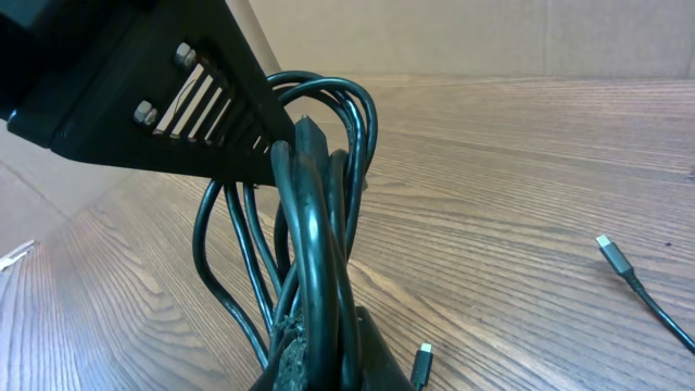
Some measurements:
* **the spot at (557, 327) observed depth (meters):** 0.258
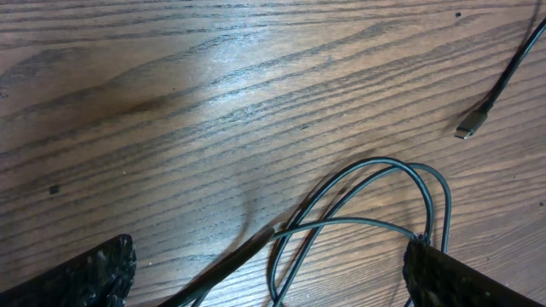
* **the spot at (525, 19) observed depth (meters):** 0.205
